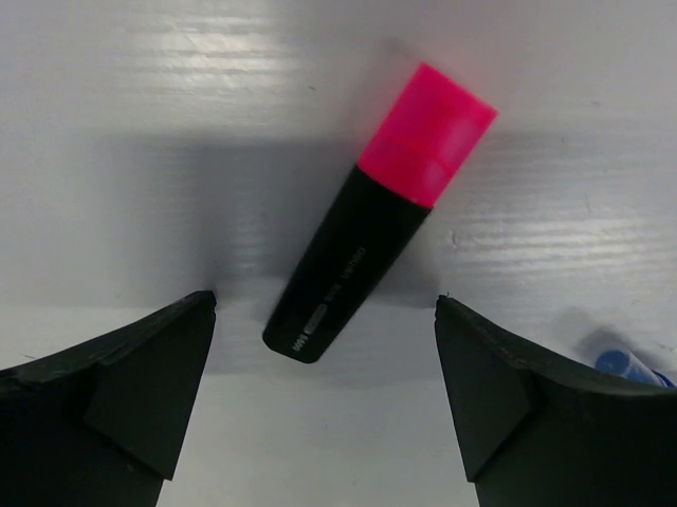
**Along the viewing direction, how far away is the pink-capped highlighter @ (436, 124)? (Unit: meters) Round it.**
roughly 0.11 m

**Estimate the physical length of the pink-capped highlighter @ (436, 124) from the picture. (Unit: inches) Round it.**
roughly 4 in

